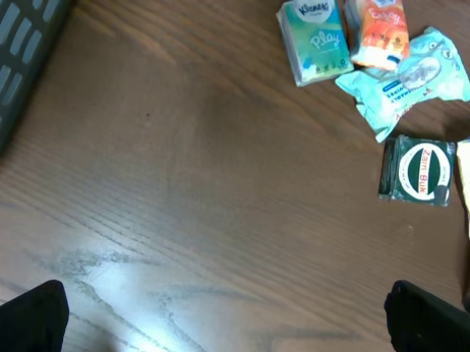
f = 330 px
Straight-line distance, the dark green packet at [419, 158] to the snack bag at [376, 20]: 13.6 cm.
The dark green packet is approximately 6.5 cm in width.
